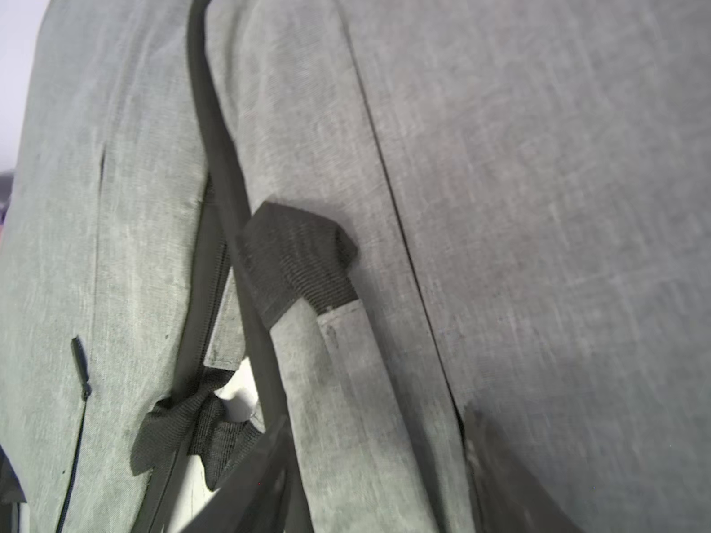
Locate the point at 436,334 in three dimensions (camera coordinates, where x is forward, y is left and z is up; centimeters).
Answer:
(9.6, -2.7, -2.0)

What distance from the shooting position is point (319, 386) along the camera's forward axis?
105mm

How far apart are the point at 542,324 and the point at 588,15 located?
79 millimetres

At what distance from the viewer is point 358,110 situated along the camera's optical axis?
0.107m

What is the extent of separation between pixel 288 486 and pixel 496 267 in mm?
85

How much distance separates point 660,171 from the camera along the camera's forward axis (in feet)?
0.223

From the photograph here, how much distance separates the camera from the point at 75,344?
0.208 meters

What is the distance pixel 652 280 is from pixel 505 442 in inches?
2.08

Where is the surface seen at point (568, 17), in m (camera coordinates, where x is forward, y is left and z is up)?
(0.078, -0.059, 0.064)

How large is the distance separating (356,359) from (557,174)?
7.8cm

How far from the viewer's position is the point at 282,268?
0.110 m

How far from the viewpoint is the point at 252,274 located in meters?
0.117

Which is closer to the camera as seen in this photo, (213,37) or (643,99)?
(643,99)

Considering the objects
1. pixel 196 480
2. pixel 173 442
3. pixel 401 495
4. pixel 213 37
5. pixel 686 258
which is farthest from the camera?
pixel 196 480

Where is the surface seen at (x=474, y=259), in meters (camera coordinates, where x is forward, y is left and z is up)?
(0.091, -0.037, 0.002)

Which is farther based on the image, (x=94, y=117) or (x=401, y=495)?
(x=94, y=117)

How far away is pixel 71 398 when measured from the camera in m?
0.212

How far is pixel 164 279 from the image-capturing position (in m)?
0.164

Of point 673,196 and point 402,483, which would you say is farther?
point 402,483

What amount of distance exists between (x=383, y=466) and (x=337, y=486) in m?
0.019

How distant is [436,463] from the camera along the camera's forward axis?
0.308 feet

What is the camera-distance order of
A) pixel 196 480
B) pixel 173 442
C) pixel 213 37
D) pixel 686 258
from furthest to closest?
1. pixel 196 480
2. pixel 173 442
3. pixel 213 37
4. pixel 686 258

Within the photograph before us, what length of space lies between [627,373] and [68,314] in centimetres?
29.4
